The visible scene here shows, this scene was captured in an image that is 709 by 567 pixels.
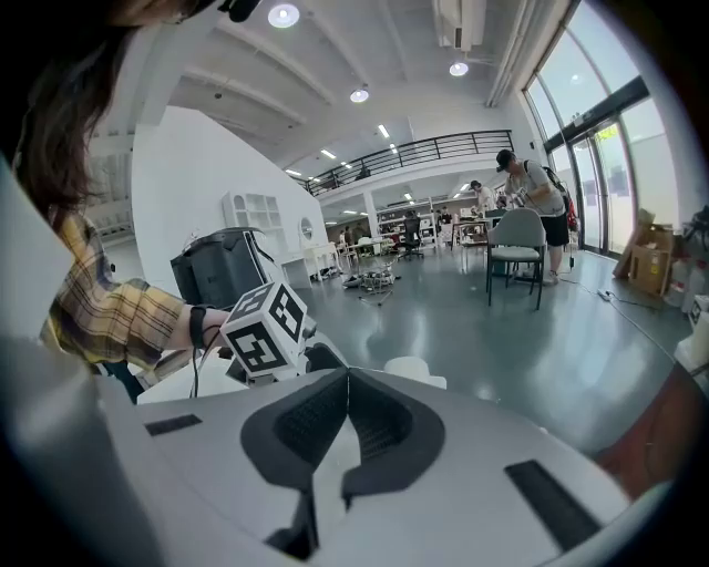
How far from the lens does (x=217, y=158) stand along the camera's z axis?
1805mm

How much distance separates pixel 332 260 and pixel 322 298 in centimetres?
231.9

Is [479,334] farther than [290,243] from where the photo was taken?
No

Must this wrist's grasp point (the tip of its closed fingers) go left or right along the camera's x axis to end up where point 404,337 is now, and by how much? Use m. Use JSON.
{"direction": "right", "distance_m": 0.387}

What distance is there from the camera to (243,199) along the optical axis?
2.150 m

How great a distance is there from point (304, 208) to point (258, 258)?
291.0 cm

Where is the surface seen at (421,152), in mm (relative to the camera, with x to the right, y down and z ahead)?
(2145, -4145, 4149)

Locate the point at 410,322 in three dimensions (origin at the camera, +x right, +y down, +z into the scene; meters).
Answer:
(0.473, 0.306, 1.304)

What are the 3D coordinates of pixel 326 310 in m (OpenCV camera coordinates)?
(-0.302, 0.291, 1.895)

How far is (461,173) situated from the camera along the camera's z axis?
153.01 inches

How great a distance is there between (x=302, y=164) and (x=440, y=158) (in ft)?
19.798

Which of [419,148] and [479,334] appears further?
[419,148]

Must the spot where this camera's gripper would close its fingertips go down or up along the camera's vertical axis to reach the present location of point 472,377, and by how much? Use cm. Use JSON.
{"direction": "down", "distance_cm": 41.3}

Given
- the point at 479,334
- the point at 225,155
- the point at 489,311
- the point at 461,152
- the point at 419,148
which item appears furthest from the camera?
the point at 419,148

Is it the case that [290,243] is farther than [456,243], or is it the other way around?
[456,243]

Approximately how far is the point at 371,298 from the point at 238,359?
1.870 m

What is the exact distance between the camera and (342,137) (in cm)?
542.4

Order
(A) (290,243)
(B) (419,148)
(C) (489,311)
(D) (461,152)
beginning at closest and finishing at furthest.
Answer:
(C) (489,311) < (A) (290,243) < (D) (461,152) < (B) (419,148)

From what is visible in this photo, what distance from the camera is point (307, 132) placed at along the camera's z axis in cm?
501.3

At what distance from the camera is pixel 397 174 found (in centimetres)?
450.4

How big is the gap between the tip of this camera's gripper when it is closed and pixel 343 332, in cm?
131.8

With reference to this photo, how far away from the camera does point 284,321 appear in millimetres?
163

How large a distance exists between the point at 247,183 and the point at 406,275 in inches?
124.42

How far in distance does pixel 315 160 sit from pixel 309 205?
15.501ft

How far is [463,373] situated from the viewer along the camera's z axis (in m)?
0.714

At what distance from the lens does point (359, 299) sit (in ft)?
6.643

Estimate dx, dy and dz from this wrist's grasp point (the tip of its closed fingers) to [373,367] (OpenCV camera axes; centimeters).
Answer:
(13.5, 43.7, 83.1)
